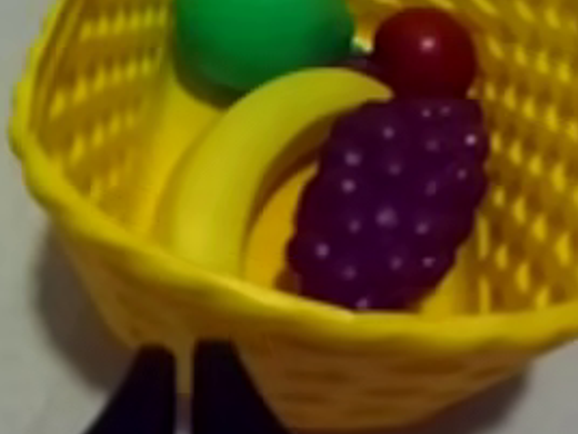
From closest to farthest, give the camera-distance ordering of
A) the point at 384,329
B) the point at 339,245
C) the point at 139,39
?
the point at 384,329 → the point at 339,245 → the point at 139,39

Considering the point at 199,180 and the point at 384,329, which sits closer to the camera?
the point at 384,329

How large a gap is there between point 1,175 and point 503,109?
0.205 m

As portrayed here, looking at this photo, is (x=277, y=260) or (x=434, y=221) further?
(x=277, y=260)

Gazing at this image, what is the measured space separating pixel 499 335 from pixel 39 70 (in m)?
0.134

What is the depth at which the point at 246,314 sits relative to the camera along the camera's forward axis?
0.183 m

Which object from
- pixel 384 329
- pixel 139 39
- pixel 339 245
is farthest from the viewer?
pixel 139 39

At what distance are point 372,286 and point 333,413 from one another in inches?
1.84

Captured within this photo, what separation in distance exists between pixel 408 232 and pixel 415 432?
0.237ft

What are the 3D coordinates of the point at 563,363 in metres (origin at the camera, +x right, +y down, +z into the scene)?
(0.108, 0.057, 0.312)

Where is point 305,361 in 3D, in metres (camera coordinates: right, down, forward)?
(0.004, 0.034, 0.199)

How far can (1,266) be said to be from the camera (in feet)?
0.960

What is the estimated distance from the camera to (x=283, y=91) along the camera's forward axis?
12.52 inches

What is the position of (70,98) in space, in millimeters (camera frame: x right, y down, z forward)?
(-64, -35, 240)

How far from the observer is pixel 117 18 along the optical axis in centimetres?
27.7

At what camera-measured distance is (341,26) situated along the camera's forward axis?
0.344 meters

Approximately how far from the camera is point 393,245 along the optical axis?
0.881ft

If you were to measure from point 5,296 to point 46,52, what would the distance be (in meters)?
0.106

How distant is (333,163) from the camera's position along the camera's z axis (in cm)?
28.6

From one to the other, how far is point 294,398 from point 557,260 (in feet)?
0.347

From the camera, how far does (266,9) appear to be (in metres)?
0.316

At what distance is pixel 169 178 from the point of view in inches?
11.75
